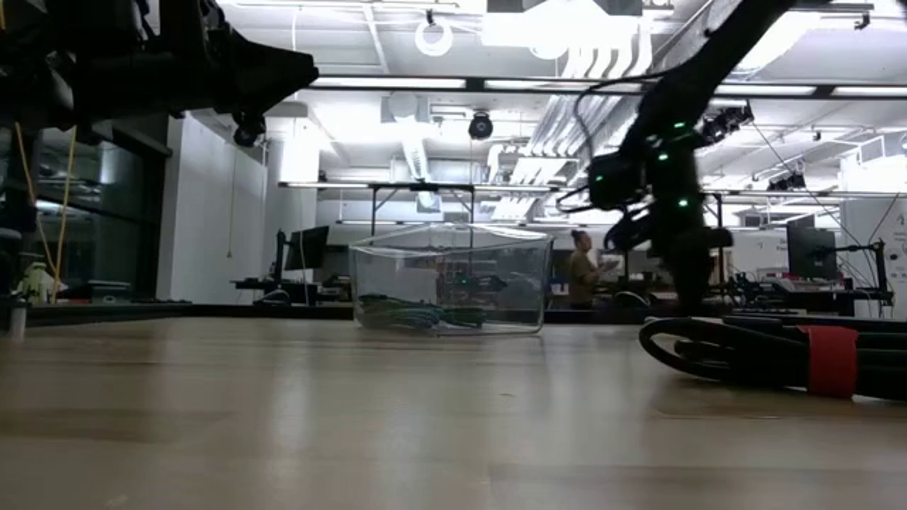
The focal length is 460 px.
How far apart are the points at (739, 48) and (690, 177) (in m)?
0.150
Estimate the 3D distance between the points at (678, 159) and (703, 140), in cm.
3.3
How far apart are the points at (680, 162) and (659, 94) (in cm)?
8.7
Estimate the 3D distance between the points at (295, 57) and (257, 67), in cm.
3.7
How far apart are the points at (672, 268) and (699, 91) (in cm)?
21.0
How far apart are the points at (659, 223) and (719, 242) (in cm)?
8.3
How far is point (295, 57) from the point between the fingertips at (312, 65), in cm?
2.2
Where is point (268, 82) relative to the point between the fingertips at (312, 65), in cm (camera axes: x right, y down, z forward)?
-3.4, 2.7, -2.6
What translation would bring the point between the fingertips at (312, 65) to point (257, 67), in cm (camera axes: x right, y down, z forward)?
-4.3, 1.4, -3.0
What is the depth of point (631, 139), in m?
0.583
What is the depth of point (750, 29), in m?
0.511
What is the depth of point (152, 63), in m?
0.417
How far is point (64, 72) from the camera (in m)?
0.448
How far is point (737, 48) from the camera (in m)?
0.522
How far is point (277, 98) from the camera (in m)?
0.478
